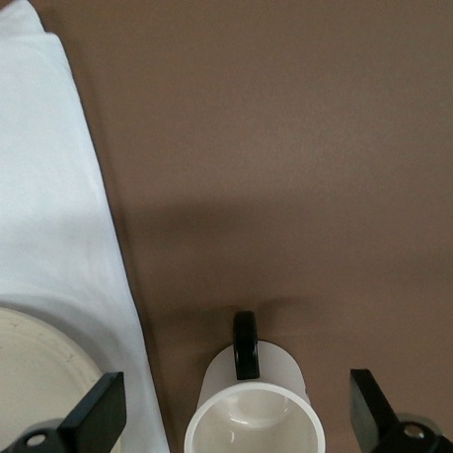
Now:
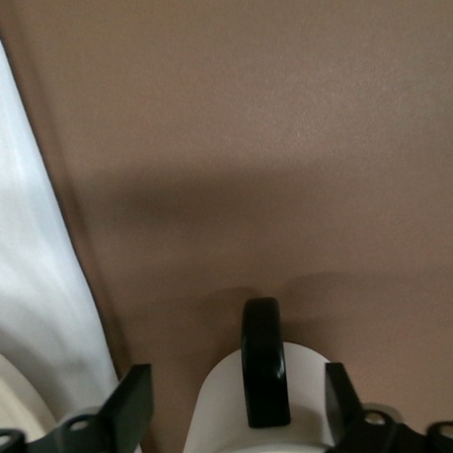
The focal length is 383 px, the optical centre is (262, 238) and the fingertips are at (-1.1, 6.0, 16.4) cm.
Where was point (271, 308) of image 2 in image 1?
[250, 316]
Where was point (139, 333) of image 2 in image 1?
[164, 334]
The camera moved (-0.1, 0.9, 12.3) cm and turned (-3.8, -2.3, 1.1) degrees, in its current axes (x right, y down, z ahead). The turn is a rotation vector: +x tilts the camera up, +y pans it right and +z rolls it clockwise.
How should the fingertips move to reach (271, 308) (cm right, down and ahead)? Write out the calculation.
In image 1: (250, 316)
Lens distortion: small
With the camera's turn undone = (250, 316) rotated by (3.8, 2.3, -1.1) degrees = (267, 290)
Parallax in y = 290 − 308 = -18 px
Pixels from centre = 290 − 238 = 52 px
Depth = (focal length × move down − pixels from centre × move ahead) / parallax = (383 × 0.9 − 52 × 12.3) / (-18) = (344.7 − 639.6) / (-18) = -294.9 / (-18) = 16.4 cm
Right of the camera = (x − centre x) × depth / focal length = (271 − 262) × 16.4 / 383 = 0.4 cm
Down from the camera = (y − centre y) × depth / focal length = (308 − 238) × 16.4 / 383 = 3.0 cm
From the fingertips = (right, down, depth) − fingertips = (0.4, 3.0, 16.4) − (-1.1, 6.0, 16.4) = (1.5, -3.0, 0.0) cm
Would the fingertips close on that exact spot? no
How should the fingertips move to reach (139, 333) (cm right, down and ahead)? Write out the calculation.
In image 1: (164, 334)
Lens distortion: small
With the camera's turn undone = (164, 334) rotated by (3.8, 2.3, -1.1) degrees = (183, 308)
Parallax in x = 183 − 139 = 44 px
Pixels from centre = 183 − 262 = -79 px
Depth = (focal length × move right − pixels from centre × move ahead) / parallax = (383 × (-0.1) − (-79) × 12.3) / 44 = (-38.3 − (-971.7)) / 44 = 933.4 / 44 = 21.2 cm
Right of the camera = (x − centre x) × depth / focal length = (139 − 262) × 21.2 / 383 = -6.8 cm
Down from the camera = (y − centre y) × depth / focal length = (333 − 238) × 21.2 / 383 = 5.3 cm
From the fingertips = (right, down, depth) − fingertips = (-6.8, 5.3, 21.2) − (-1.1, 6.0, 16.4) = (-5.7, -0.7, 4.8) cm
Would the fingertips close on that exact spot? no
